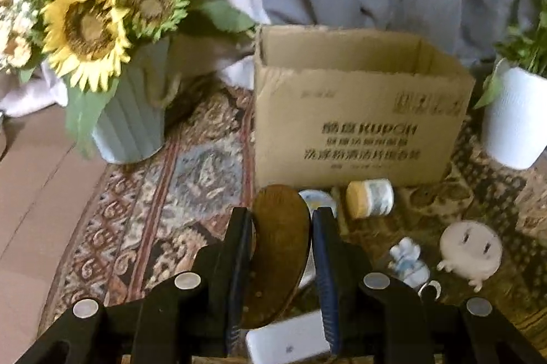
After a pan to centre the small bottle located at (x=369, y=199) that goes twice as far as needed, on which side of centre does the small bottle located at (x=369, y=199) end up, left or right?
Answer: left
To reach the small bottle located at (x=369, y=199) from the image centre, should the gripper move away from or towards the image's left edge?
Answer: away from
